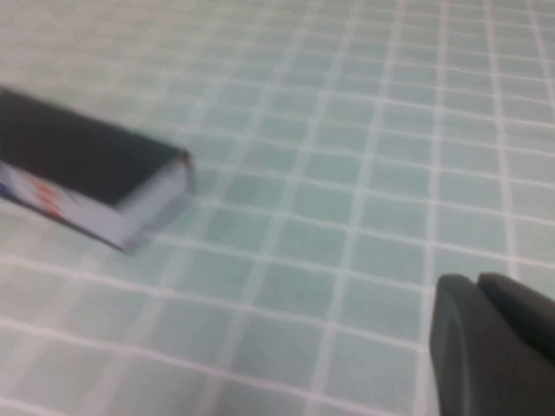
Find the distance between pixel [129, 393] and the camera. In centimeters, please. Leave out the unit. 23.9
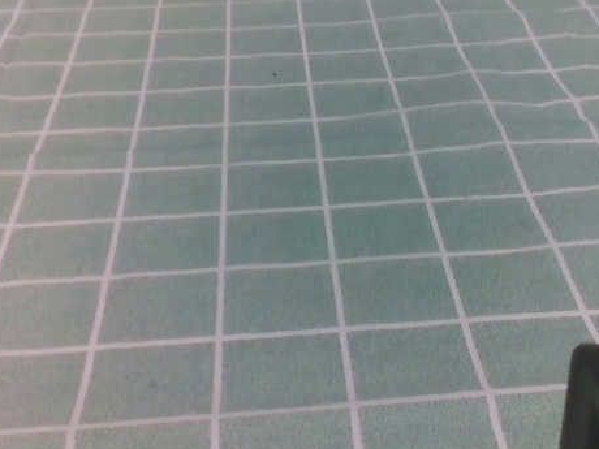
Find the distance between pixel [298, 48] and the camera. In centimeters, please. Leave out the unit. 45.0
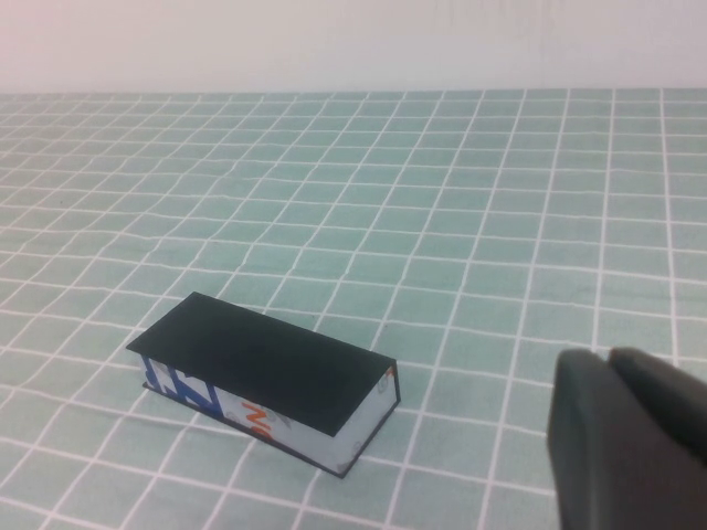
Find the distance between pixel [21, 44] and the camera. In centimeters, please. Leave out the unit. 97.6
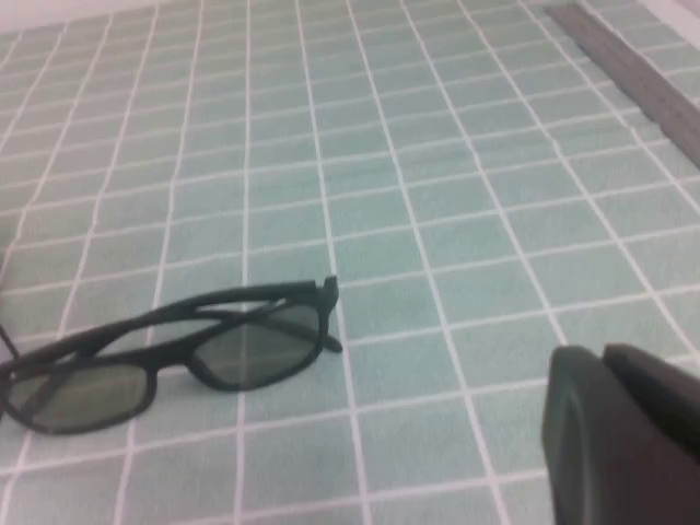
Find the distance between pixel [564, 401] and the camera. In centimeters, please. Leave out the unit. 10.9
